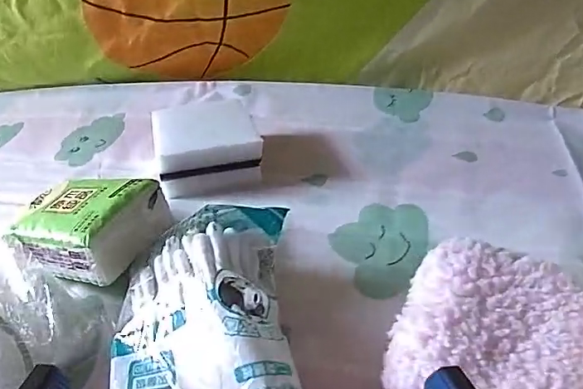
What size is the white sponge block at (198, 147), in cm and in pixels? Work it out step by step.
Physical size ≈ 5.4 cm
Edges: (156, 154), (261, 138)
Size in the image = √((261 - 156)² + (154 - 138)²) = 106 px
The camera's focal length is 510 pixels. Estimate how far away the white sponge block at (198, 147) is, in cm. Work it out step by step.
Depth = focal length · physical size / size in the image = 510 · 5.4 / 106 = 26.0 cm
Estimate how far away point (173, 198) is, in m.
0.26
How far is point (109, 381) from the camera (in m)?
0.17
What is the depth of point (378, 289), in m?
0.20
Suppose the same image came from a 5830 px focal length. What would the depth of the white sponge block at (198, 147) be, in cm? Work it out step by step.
Depth = focal length · physical size / size in the image = 5830 · 5.4 / 106 = 297.0 cm
